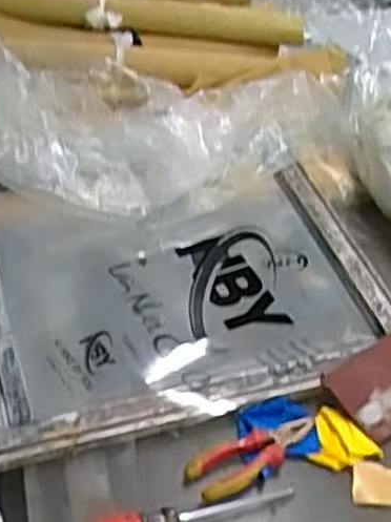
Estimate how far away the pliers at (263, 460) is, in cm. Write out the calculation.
Edges: (186, 482), (314, 419)
Actual size across the line of sight: about 15.6 cm
Size in pixels = sqrt((314 - 186)^2 + (482 - 419)^2) = 143 px
Focal length: about 780 px
Distance from the camera = focal length * actual size / size in pixels = 780 * 15.6 / 143 = 85.1 cm
